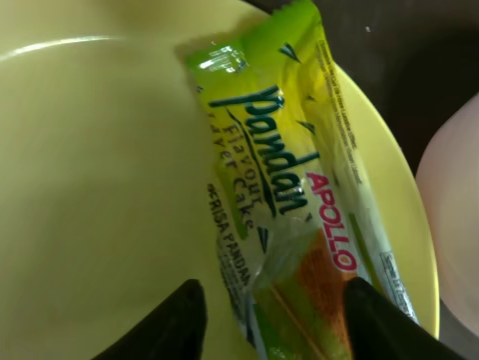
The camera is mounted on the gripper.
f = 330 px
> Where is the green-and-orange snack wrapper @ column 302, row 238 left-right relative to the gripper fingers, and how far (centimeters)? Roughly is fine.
right 1
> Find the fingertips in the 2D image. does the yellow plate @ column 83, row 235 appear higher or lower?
higher
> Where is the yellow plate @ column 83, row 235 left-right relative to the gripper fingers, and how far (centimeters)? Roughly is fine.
left 6
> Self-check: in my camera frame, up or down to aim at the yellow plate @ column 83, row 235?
up
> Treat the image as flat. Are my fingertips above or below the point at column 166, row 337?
above
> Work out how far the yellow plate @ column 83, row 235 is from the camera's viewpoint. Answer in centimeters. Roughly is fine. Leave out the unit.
10
